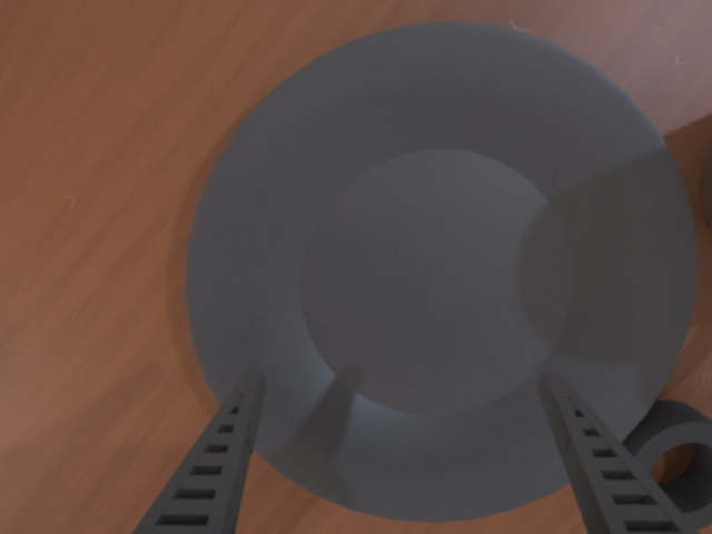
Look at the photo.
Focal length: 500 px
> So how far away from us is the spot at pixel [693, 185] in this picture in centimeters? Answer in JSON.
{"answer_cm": 19.7}
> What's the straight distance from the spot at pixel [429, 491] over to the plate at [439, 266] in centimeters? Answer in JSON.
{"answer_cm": 9.3}
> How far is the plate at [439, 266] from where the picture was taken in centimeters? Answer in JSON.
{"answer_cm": 19.7}
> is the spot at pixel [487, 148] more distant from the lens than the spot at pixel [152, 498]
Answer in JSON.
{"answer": false}
